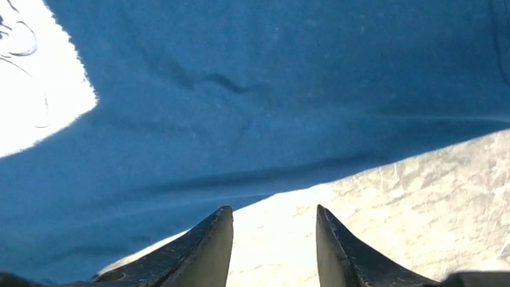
Relative to my gripper, is the navy cloth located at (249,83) on the left or the right?
left
How far must the end effector move forward until its tips are level with the navy cloth? Round it.
10 cm
